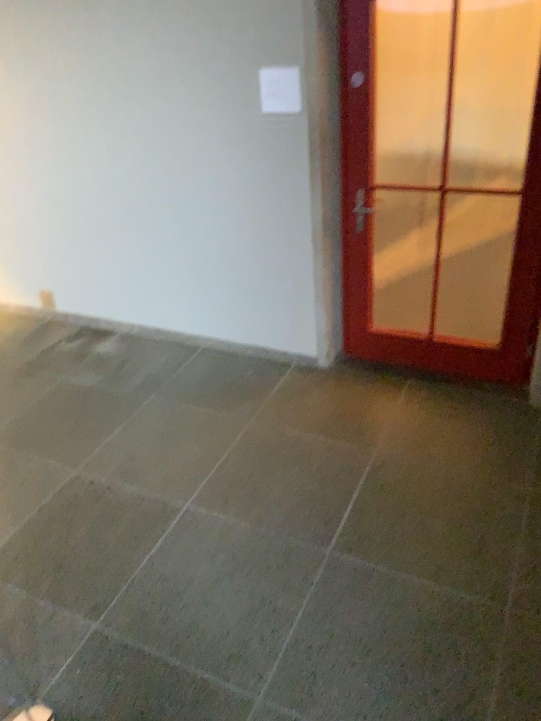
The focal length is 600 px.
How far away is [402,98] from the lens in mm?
2984

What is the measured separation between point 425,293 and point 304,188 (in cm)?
92

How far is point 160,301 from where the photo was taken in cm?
413

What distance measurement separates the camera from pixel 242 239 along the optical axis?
11.8ft

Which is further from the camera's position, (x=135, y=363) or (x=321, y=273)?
(x=135, y=363)

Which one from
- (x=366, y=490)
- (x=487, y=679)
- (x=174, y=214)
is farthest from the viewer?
(x=174, y=214)

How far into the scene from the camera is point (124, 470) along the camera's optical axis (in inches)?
122

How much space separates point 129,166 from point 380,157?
1.53m

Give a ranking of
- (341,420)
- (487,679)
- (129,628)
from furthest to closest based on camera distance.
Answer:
(341,420) → (129,628) → (487,679)

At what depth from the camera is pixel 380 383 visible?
3.59 m

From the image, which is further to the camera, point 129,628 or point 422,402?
point 422,402

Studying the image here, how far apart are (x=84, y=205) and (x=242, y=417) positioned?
1822 mm

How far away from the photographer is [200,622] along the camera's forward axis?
91.4 inches

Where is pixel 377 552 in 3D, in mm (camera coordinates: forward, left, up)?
(2547, -459, -845)

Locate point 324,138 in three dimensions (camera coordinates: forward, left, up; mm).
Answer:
(3066, -279, 1096)

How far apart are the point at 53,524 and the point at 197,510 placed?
0.68 metres

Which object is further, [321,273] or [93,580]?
[321,273]

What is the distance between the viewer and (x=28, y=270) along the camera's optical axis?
457 cm

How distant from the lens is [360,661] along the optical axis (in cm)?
213

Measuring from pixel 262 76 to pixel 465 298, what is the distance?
1610mm

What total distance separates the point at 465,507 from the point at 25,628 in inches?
75.5

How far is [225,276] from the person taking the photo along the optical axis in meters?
3.79

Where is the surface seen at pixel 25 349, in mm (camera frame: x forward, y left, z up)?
(4289, 1741, 25)
